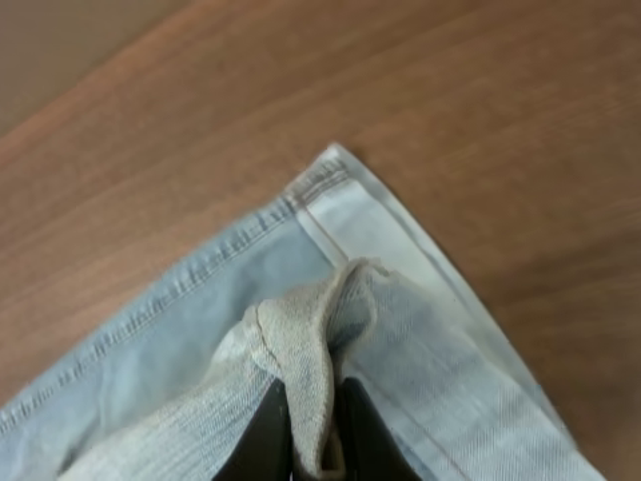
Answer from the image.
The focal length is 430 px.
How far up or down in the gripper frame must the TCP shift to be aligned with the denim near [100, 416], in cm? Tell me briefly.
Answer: 11.8 cm down in the wrist view.
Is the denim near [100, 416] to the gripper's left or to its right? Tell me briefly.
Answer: Left!
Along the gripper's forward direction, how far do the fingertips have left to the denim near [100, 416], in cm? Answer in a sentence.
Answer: It's 10.4 cm.
